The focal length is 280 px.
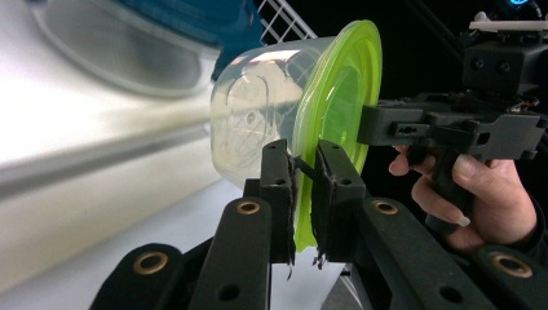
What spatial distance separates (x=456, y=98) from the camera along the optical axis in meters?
0.21

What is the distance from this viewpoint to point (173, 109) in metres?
0.46

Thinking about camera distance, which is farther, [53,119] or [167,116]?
[167,116]

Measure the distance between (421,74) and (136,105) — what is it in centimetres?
97.7

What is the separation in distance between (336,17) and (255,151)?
1126 mm

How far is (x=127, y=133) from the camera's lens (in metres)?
0.38

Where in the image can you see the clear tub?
(251,116)

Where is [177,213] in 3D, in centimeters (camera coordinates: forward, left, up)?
(37.5, 12.9, -7.8)

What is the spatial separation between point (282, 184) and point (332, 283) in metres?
0.45

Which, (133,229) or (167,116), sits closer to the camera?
(133,229)

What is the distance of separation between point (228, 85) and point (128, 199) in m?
0.24

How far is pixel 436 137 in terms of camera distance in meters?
0.18

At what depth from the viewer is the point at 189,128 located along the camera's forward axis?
45.8cm

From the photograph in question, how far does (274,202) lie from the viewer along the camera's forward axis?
7.9cm

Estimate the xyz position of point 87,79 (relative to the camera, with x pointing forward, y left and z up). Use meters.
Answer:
(0.397, 0.267, 0.108)

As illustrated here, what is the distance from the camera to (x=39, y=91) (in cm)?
34.5

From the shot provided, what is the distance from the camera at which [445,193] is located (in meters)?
0.22

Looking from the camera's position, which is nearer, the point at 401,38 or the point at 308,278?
the point at 308,278
